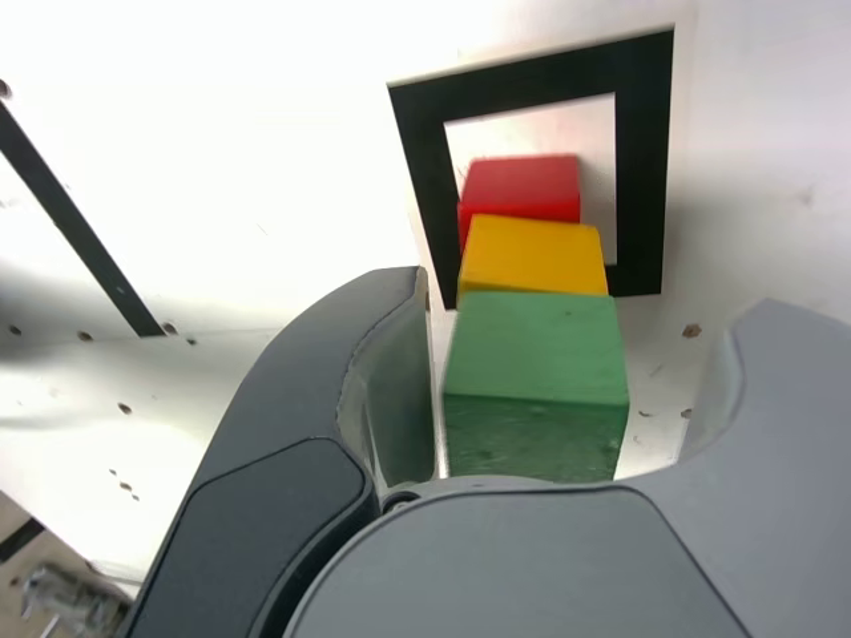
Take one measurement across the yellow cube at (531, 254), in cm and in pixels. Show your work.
Real size ≈ 4.0 cm
Edge pixels: (464, 257), (601, 252)
Size in pixels = √((601 − 464)² + (257 − 252)²) = 137 px
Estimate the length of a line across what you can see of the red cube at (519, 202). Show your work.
Real size ≈ 3.9 cm
Edge pixels: (459, 206), (578, 199)
Size in pixels = √((578 − 459)² + (206 − 199)²) = 119 px
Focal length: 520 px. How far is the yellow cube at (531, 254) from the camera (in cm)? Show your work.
Distance from the camera = focal length × real size ÷ size in pixels = 520 × 4.0 ÷ 137 = 15.2 cm
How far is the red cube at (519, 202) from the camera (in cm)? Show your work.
Distance from the camera = focal length × real size ÷ size in pixels = 520 × 3.9 ÷ 119 = 17.0 cm
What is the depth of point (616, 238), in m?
0.212
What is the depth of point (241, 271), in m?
0.260
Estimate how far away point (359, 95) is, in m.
0.195
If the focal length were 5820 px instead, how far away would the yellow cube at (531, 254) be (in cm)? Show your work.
Distance from the camera = focal length × real size ÷ size in pixels = 5820 × 4.0 ÷ 137 = 169.9 cm
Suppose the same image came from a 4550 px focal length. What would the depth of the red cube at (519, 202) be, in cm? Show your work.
Distance from the camera = focal length × real size ÷ size in pixels = 4550 × 3.9 ÷ 119 = 149.1 cm
